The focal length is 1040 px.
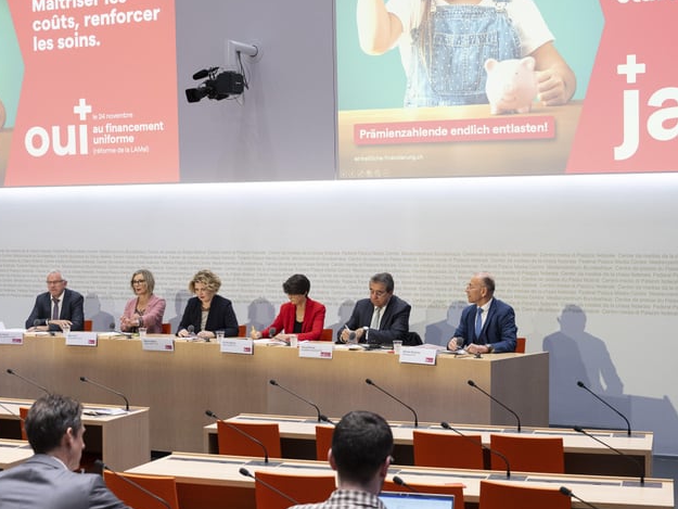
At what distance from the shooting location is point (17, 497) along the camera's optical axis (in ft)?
10.6

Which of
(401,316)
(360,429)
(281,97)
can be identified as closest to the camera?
(360,429)

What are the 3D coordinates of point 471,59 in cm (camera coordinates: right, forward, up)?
(109, 859, 162)

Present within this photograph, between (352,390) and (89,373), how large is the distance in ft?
7.34

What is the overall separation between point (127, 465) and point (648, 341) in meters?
4.24

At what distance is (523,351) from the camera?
794 centimetres

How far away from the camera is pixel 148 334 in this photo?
26.9 feet

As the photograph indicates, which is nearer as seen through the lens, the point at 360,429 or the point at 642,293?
the point at 360,429

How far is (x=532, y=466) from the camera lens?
5.17 m

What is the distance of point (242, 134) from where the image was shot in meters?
9.53

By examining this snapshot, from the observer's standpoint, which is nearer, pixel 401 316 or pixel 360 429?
pixel 360 429

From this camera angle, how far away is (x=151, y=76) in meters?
9.85

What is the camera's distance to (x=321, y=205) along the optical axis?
9441 millimetres

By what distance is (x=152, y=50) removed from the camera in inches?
387

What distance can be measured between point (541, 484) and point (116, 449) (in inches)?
113

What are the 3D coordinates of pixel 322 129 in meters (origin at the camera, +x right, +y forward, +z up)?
(-0.15, 9.20, 1.11)

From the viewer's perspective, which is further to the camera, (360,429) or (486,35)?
(486,35)

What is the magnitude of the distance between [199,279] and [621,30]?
12.8ft

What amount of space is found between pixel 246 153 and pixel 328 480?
571 cm

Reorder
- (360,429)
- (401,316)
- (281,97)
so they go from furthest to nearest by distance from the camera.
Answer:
(281,97) → (401,316) → (360,429)

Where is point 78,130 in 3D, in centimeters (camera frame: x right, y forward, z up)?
(-257, 1017, 122)

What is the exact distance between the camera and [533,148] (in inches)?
331

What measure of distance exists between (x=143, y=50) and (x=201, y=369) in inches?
145
